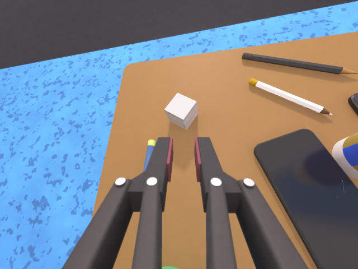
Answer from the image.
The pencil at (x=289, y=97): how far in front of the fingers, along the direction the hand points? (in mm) 104 mm
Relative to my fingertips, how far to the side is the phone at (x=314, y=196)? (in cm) right: 13.1 cm
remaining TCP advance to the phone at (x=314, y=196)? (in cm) 0.7 cm
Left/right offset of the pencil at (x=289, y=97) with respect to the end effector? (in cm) right: 13.9 cm
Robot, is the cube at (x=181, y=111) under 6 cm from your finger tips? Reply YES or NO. NO
